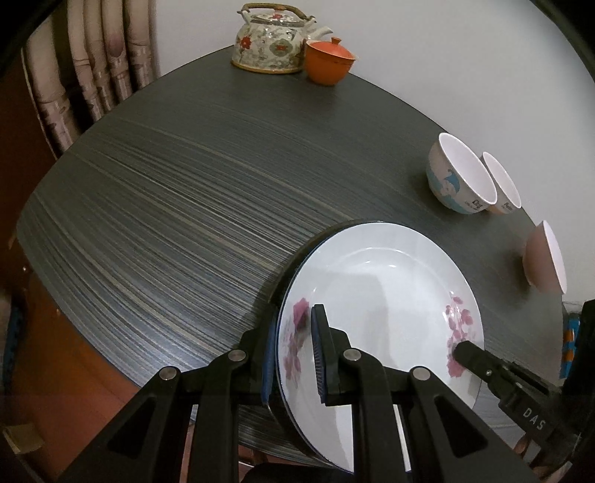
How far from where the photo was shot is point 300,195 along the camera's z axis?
0.20 m

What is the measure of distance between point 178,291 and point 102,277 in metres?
0.07

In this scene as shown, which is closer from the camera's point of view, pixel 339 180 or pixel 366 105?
pixel 339 180

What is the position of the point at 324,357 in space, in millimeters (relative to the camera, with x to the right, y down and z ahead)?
(11, 40, 80)

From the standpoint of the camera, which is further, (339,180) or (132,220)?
(339,180)

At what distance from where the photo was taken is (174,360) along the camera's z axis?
0.13m

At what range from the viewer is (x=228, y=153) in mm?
206

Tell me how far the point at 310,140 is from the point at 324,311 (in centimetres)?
20.1

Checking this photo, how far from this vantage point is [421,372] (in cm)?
6.6

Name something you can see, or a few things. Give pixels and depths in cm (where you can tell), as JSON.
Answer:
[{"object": "floral teapot", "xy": [271, 37]}, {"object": "pinkish bowl", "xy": [544, 256]}, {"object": "plain white wall", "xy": [409, 74], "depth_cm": 32.0}, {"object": "orange lidded cup", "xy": [329, 60], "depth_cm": 25.5}, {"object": "dark grey tabletop", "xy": [156, 208], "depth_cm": 16.8}]

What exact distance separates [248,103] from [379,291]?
26.6 cm

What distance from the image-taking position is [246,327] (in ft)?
0.50

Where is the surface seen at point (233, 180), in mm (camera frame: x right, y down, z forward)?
(-57, -65, 195)

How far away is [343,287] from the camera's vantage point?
0.14 m

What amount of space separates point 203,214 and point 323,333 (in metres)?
0.14

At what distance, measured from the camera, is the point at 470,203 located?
0.21 m

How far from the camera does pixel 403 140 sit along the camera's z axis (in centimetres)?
29.5

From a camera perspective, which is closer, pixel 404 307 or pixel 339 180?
pixel 404 307
